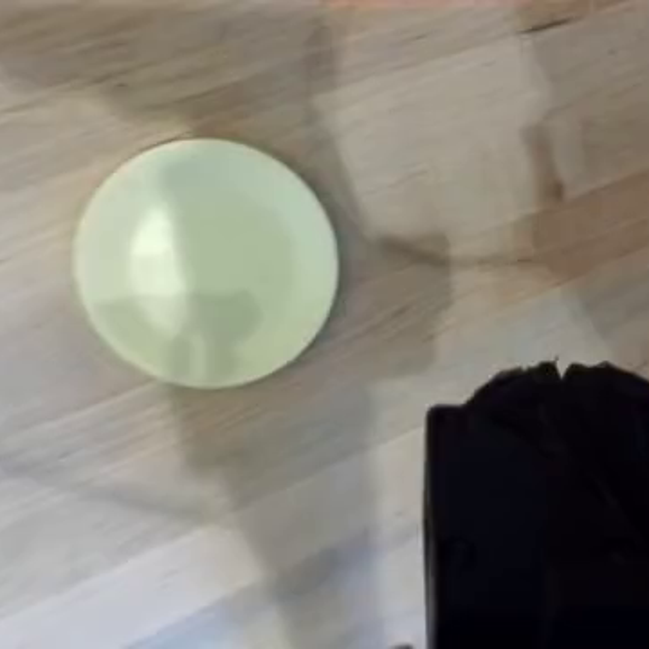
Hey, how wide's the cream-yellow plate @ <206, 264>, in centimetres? around 11.6 centimetres
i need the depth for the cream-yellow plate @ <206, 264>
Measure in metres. around 0.304 metres
